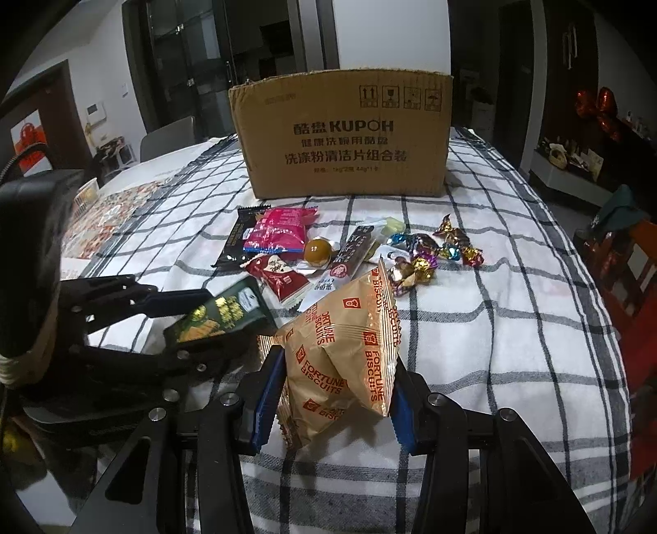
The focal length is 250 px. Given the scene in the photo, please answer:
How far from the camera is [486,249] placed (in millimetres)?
210

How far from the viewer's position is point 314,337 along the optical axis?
9.8 centimetres

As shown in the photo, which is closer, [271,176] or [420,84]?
[420,84]

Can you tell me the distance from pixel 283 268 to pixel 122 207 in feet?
1.794

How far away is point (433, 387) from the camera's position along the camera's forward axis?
0.447 feet

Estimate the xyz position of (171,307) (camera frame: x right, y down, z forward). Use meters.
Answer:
(-0.113, 0.017, 0.152)

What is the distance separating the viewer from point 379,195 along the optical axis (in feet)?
0.946

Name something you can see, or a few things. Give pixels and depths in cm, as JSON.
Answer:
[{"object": "table", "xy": [513, 329], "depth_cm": 15.3}, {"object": "cardboard box", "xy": [349, 135], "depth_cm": 23.2}, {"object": "tan biscuit bag", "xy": [345, 349], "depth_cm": 9.1}]

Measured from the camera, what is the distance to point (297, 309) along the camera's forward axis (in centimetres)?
18.5

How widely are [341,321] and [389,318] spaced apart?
0.019m

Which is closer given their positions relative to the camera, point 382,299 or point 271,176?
point 382,299

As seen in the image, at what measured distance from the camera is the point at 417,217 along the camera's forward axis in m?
0.254

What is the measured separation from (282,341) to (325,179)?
21.9 cm

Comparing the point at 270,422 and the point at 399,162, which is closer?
the point at 270,422

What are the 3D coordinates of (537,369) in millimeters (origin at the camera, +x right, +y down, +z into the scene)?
(146, 61, 128)

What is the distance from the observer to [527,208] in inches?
10.06

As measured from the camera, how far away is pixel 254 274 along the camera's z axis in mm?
204
